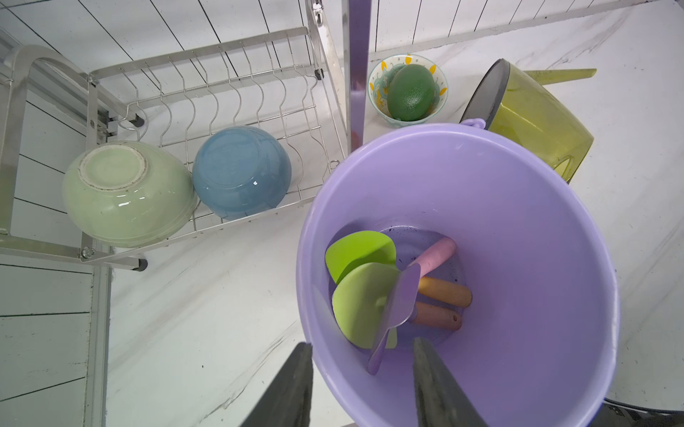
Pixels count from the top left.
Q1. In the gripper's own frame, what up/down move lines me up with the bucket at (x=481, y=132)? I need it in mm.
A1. 57 up

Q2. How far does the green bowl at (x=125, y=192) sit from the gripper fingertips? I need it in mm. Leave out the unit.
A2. 264

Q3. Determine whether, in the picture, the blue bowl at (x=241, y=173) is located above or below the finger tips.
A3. above

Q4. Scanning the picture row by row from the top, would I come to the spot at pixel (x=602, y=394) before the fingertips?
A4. no

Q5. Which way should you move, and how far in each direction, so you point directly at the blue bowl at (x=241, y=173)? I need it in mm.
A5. 123 left, 7 up

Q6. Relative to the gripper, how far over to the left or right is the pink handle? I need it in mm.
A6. 98 right

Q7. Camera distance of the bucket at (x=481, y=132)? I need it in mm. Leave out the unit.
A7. 182

